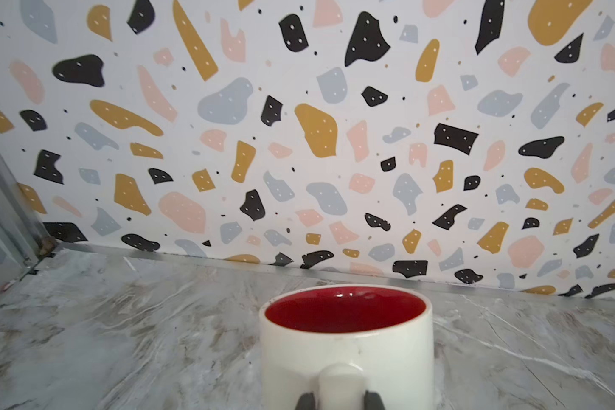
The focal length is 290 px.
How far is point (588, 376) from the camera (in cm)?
36.3
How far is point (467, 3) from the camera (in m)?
0.259
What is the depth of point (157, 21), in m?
0.254
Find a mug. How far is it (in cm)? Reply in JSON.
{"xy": [345, 338], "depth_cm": 10.0}
